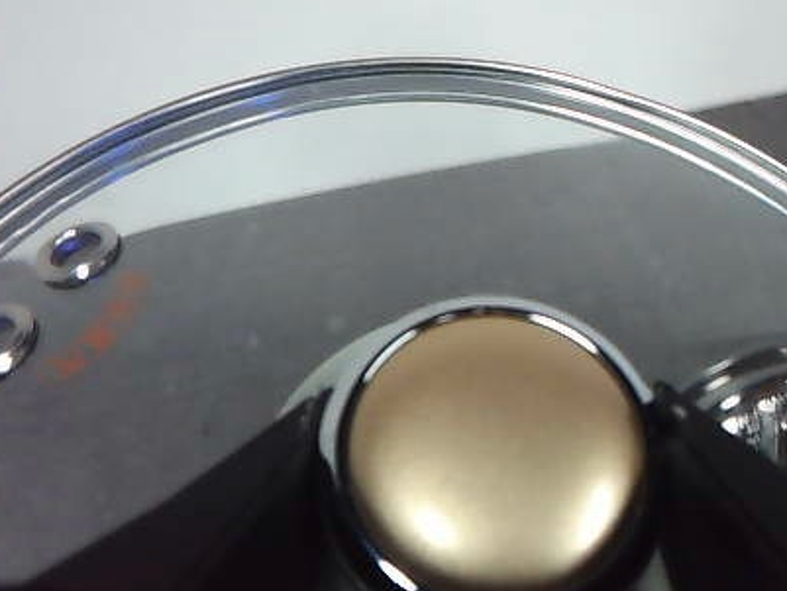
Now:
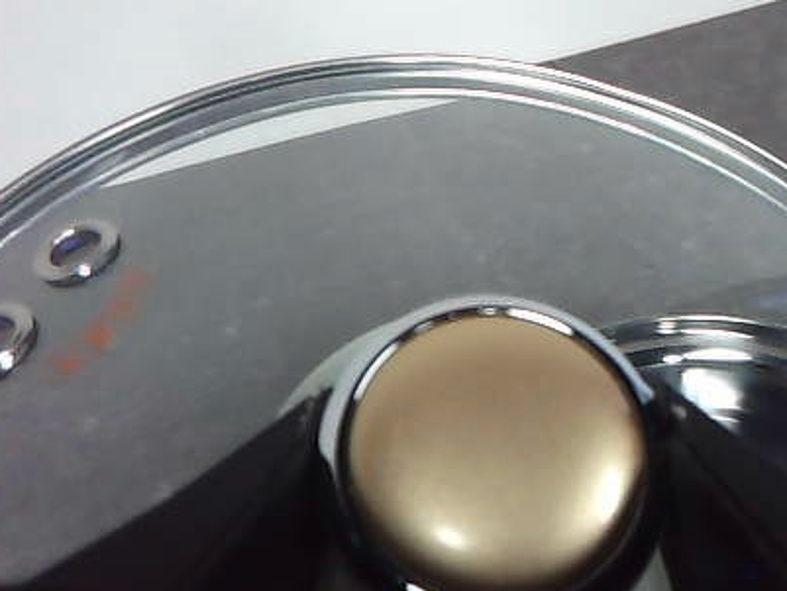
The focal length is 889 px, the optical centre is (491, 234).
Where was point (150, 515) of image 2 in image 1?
on the gripper
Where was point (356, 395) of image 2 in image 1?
moved
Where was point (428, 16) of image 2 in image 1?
[630, 52]
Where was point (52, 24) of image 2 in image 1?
[301, 48]
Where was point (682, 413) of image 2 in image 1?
on the gripper
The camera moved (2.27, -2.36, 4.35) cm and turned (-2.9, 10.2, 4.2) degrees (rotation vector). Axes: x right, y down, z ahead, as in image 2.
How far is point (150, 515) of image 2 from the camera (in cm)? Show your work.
Same point in image 1: it moves with the camera, so can't triangulate
Depth ≈ 9.2 cm
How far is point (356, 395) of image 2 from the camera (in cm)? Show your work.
Same point in image 1: it moved, so can't triangulate
Depth ≈ 11.0 cm
